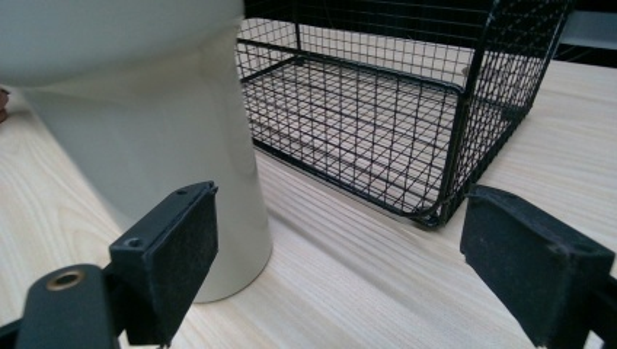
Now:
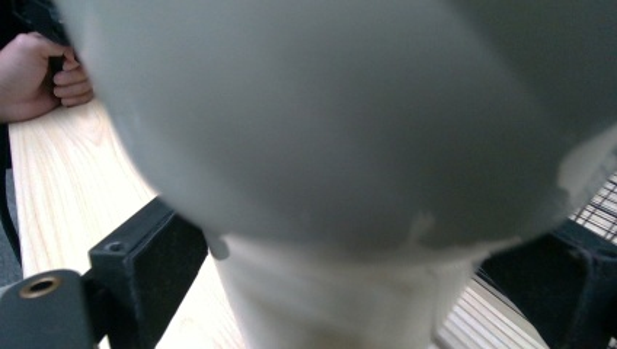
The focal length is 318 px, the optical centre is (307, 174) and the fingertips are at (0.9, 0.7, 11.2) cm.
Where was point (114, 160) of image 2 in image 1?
[32, 162]
